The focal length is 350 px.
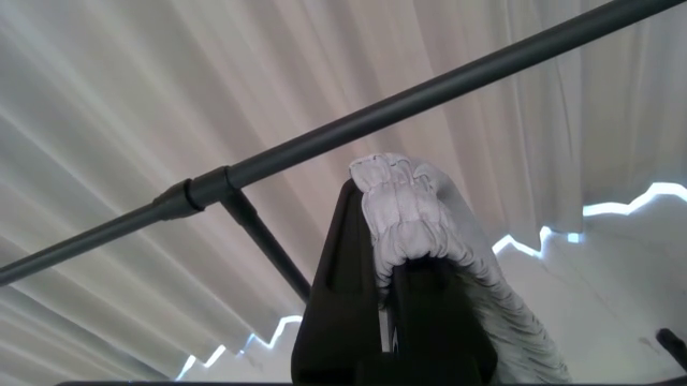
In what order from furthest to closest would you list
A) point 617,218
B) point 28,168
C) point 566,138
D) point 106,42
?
point 617,218
point 566,138
point 28,168
point 106,42

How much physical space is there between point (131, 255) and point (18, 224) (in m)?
0.333

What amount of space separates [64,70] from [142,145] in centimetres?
25.0

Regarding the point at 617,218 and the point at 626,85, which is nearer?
the point at 626,85

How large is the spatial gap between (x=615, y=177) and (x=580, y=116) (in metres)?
0.402

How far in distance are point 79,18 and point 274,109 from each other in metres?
0.492

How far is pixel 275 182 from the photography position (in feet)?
3.764

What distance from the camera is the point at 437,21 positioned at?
0.914m

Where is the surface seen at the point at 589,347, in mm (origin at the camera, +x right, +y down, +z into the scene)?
(784, 487, 1094)

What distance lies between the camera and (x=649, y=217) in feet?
4.335

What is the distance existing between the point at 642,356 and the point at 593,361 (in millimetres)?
129

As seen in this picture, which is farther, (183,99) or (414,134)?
(414,134)

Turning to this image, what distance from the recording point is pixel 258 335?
1.588 metres

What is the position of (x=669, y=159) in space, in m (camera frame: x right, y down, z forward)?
(1.209, -0.132, 1.279)

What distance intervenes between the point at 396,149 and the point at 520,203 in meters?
0.542

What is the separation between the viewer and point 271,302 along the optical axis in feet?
5.167

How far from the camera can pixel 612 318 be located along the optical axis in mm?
1128

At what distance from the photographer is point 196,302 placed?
4.722 ft

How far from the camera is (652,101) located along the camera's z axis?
3.643ft

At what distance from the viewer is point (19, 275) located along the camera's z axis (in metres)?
0.403

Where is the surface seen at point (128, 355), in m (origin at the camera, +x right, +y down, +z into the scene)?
(-0.950, 0.713, 1.520)

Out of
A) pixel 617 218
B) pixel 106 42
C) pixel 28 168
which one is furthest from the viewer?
pixel 617 218
